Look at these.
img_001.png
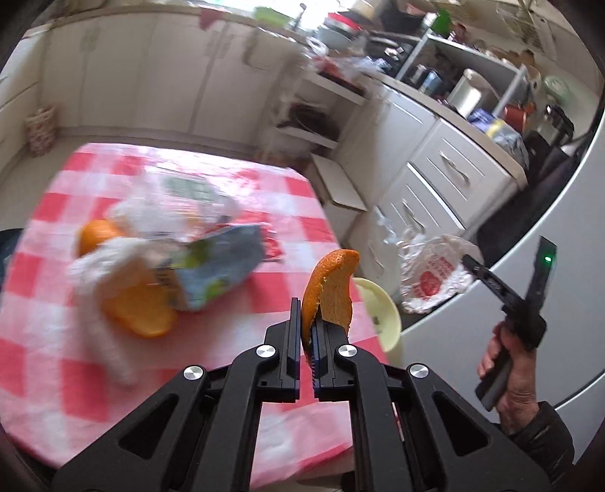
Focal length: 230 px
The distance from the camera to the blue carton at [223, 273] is 21.9 centimetres.
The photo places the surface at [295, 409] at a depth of 18.9 centimetres.
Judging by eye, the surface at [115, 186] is 25.6 centimetres from the camera.
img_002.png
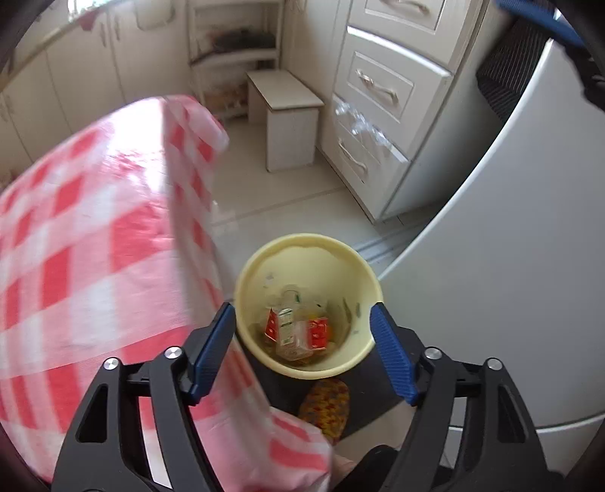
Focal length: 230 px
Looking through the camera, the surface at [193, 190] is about 37.8 centimetres away.
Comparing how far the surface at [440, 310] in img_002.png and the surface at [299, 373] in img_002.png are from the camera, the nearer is the surface at [299, 373] in img_002.png.
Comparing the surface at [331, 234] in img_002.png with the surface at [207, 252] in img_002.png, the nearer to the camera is the surface at [207, 252] in img_002.png.
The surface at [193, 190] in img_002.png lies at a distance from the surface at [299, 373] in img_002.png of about 34.2 centimetres.
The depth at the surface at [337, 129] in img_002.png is 63.4 centimetres.
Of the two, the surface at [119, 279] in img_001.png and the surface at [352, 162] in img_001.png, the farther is the surface at [352, 162] in img_001.png.
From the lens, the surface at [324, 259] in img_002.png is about 40.2 centimetres away.
